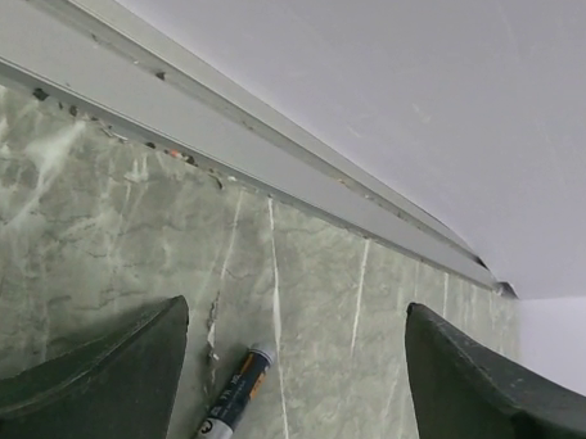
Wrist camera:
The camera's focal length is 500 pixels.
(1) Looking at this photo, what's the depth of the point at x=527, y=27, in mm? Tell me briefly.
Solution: From the viewpoint of this photo, the point at x=527, y=27 is 175mm away.
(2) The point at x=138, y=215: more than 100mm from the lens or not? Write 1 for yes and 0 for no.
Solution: 1
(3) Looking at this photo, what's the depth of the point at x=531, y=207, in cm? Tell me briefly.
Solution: Relative to the camera, the point at x=531, y=207 sits at a depth of 34.9cm.
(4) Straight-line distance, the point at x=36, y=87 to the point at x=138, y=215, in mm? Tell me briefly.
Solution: A straight line from the point at x=36, y=87 to the point at x=138, y=215 would be 41mm long.
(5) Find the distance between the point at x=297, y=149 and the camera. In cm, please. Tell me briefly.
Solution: From the viewpoint of this photo, the point at x=297, y=149 is 24.3cm away.
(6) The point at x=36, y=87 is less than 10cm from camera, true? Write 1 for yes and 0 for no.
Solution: 0
